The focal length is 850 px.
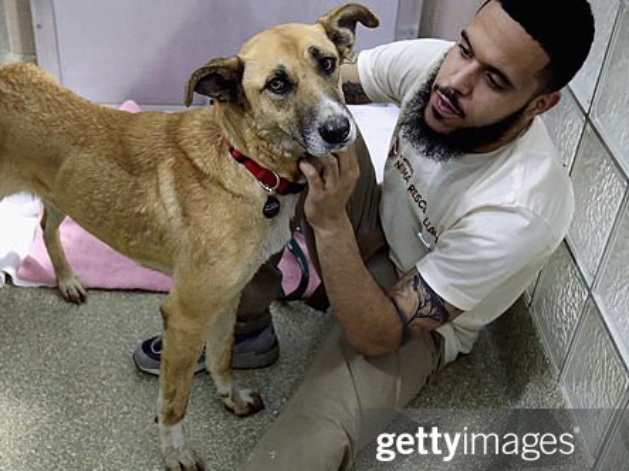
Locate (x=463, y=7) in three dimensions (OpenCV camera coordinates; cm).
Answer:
(45, -70, 277)

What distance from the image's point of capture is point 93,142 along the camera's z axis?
160 cm

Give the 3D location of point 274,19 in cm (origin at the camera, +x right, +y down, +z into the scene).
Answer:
(-13, -69, 277)

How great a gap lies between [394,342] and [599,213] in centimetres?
47

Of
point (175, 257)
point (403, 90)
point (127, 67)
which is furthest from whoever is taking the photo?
point (127, 67)

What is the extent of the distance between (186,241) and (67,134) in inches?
13.8

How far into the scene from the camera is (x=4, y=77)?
1693 mm

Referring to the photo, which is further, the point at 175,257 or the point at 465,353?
the point at 465,353

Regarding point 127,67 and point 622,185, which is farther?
point 127,67

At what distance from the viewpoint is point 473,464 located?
175 cm

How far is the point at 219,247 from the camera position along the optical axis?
1.46 metres

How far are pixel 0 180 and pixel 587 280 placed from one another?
46.8 inches

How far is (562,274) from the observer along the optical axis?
1.80 metres

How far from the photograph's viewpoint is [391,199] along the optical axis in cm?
174

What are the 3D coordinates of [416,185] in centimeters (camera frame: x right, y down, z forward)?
(19, -9, 165)

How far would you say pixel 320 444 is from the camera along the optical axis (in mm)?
1510

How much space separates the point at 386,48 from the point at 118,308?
0.89 meters

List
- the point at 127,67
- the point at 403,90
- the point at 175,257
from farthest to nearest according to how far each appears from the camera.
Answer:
the point at 127,67
the point at 403,90
the point at 175,257

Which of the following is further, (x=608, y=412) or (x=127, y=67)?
(x=127, y=67)

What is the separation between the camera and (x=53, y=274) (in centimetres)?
211

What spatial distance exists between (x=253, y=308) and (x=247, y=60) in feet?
2.12

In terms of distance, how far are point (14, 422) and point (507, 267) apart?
1047mm

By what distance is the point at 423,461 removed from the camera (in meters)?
1.73
